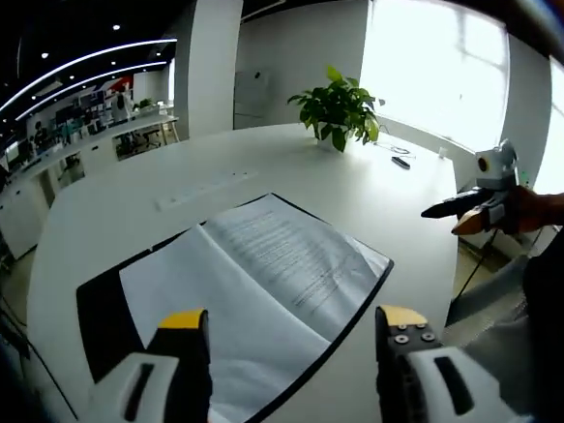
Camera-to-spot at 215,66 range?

2.16m

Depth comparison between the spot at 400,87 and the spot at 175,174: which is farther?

the spot at 400,87

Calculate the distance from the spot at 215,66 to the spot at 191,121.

0.85m

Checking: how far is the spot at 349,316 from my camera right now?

0.23m

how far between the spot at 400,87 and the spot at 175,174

2.42m

